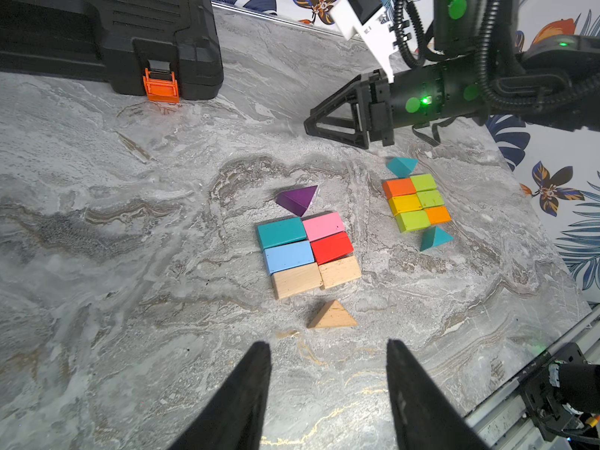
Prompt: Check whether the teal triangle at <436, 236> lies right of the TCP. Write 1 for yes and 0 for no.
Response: 1

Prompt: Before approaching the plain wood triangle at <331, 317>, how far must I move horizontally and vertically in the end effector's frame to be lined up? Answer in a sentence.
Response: It's 0.2 centimeters to the right and 15.7 centimeters down in the gripper's frame.

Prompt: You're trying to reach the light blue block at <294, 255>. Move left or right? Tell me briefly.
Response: Left!

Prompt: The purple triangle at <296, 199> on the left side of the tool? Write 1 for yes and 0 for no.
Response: 1

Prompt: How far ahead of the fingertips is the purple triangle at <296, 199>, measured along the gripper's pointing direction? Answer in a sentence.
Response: That'd be 26.4 centimeters.

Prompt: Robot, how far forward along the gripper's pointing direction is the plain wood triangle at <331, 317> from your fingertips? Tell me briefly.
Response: 15.7 centimeters from the fingertips.

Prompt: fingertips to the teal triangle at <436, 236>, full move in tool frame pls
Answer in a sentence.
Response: The hand-frame displacement from the fingertips to the teal triangle at <436, 236> is 17.8 centimeters to the right, 13.4 centimeters down and 29.4 centimeters forward.

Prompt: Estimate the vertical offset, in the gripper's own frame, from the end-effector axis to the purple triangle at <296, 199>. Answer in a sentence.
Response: The TCP, moving up or down in the gripper frame to center on the purple triangle at <296, 199>, needs to go 5.6 centimeters down.

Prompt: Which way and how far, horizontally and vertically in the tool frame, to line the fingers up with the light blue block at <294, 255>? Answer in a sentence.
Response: The alignment correction needed for the light blue block at <294, 255> in the gripper frame is 4.5 centimeters to the left and 10.1 centimeters down.

